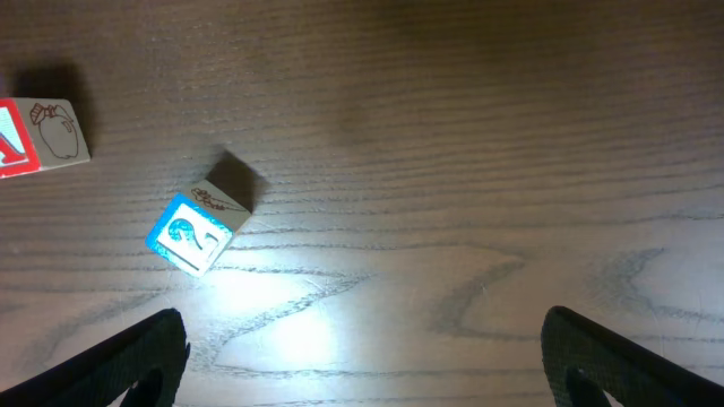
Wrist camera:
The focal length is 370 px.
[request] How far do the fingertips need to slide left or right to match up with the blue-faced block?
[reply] 7.3 cm left, approximately.
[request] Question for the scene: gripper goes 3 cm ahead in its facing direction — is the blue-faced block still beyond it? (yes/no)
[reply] yes
